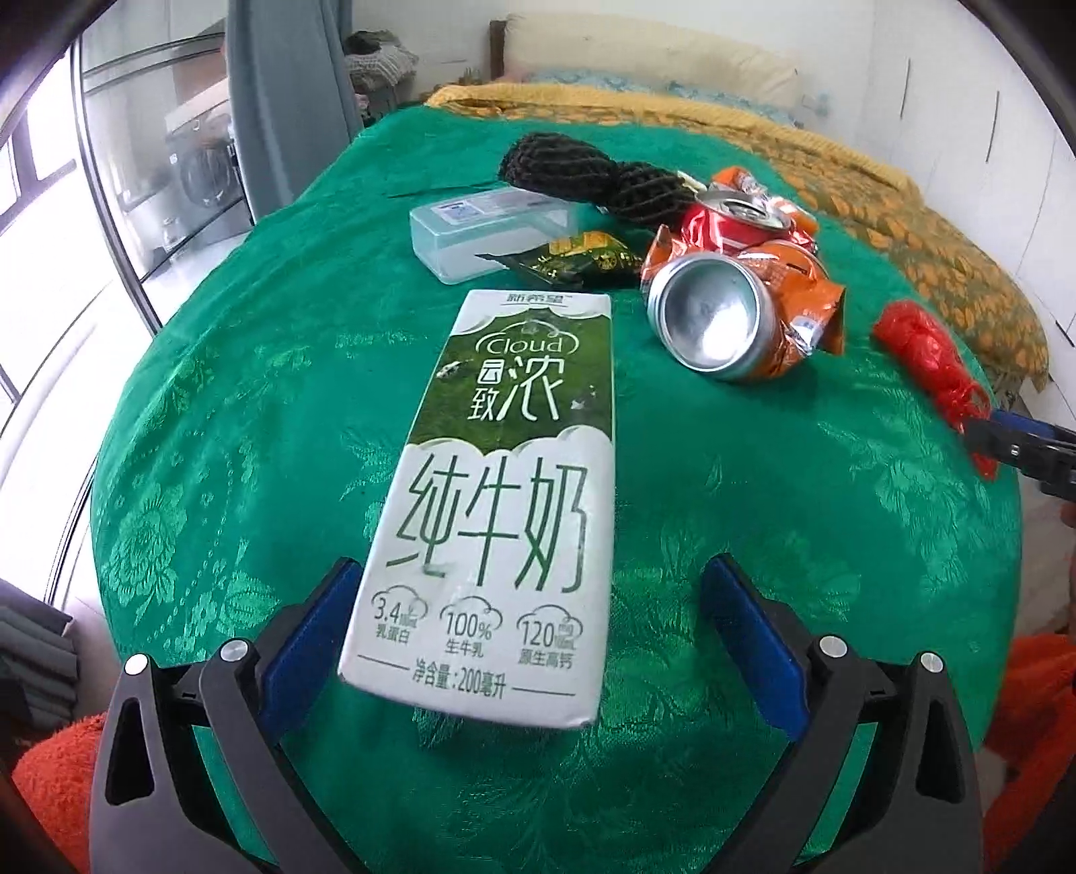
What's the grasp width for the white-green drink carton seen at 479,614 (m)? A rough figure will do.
Best guess: 0.05 metres.
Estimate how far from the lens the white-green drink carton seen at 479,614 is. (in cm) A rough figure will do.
The depth is 7 centimetres.
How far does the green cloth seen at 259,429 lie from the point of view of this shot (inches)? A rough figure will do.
It's about 6 inches away.
